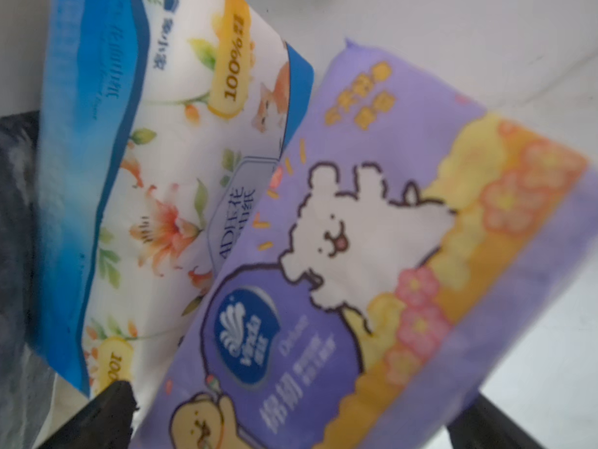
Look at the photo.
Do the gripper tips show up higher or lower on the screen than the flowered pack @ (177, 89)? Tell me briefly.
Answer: In the picture, the gripper tips appear lower than the flowered pack @ (177, 89).
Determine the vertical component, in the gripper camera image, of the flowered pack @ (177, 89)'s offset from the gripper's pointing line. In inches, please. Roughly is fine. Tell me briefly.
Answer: Target offset 3 inches up.
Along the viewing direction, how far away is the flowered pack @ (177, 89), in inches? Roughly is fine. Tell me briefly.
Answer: The camera is 4 inches from the flowered pack @ (177, 89).
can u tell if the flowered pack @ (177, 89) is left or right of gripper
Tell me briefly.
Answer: Left for the flowered pack @ (177, 89).
